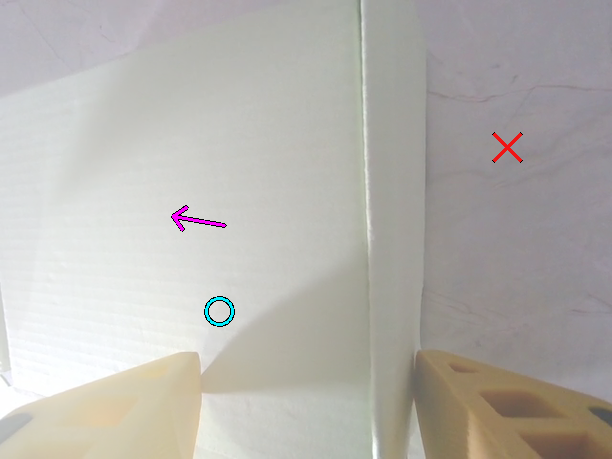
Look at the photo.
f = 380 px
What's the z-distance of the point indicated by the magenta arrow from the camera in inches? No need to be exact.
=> about 4 inches
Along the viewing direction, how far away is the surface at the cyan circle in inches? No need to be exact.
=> about 3 inches
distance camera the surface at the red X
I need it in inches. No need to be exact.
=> about 4 inches
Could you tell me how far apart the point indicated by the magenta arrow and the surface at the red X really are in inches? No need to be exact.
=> about 3 inches
